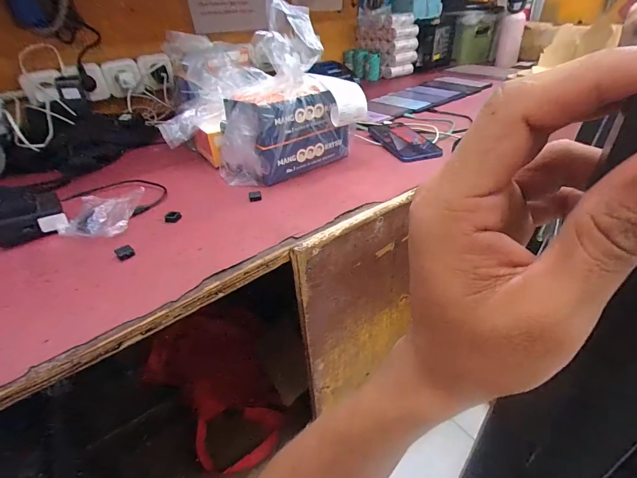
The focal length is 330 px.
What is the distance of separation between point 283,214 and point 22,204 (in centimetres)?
35.2

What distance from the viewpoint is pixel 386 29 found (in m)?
1.136

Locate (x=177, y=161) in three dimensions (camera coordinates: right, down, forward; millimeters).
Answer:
(-276, -151, 646)

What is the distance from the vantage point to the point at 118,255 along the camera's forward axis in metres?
0.390

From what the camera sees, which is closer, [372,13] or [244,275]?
[244,275]

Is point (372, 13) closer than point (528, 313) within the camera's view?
No

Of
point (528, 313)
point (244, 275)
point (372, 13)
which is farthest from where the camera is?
point (372, 13)

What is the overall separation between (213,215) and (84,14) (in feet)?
2.477

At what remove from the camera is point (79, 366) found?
29.2 centimetres

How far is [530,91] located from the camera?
9.7 centimetres

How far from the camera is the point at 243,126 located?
491 millimetres

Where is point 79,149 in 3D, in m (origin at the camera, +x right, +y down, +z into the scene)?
(-0.489, -0.183, 0.676)

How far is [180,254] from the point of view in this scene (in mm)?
411

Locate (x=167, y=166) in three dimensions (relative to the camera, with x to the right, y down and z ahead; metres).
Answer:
(-0.285, -0.138, 0.626)

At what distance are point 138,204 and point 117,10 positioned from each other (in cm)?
73.4

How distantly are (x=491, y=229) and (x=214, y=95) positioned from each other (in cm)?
61.9

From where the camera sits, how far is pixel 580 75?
0.092m

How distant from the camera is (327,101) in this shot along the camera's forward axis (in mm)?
518

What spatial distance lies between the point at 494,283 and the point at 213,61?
786 millimetres

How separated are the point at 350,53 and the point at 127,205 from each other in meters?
1.059

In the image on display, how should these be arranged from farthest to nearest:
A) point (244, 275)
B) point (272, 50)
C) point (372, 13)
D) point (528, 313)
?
1. point (372, 13)
2. point (272, 50)
3. point (244, 275)
4. point (528, 313)

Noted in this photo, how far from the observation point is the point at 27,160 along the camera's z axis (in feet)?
1.930

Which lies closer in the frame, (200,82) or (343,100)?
(343,100)
